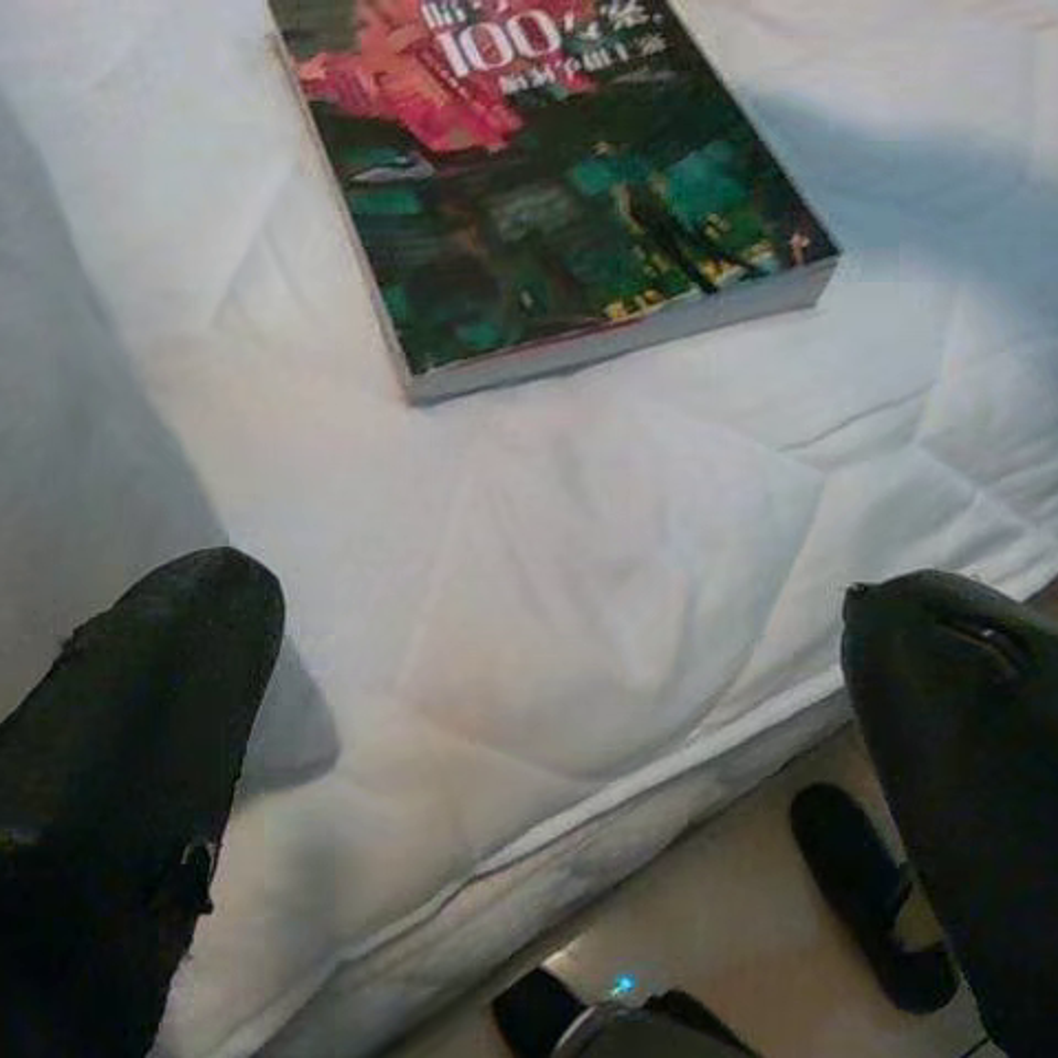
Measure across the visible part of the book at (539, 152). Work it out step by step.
Actual size ≈ 14.7 cm
Opposite edges: (344, 204), (734, 102)
Size in pixels = √((734 − 344)² + (204 − 102)²) = 403 px
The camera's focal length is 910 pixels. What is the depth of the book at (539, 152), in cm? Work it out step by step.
Distance = focal length × actual size ÷ size in pixels = 910 × 14.7 ÷ 403 = 33.2 cm
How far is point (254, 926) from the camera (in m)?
0.258
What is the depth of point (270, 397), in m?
0.294
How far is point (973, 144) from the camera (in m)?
0.353
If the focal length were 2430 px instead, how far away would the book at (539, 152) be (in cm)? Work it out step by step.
Distance = focal length × actual size ÷ size in pixels = 2430 × 14.7 ÷ 403 = 88.6 cm
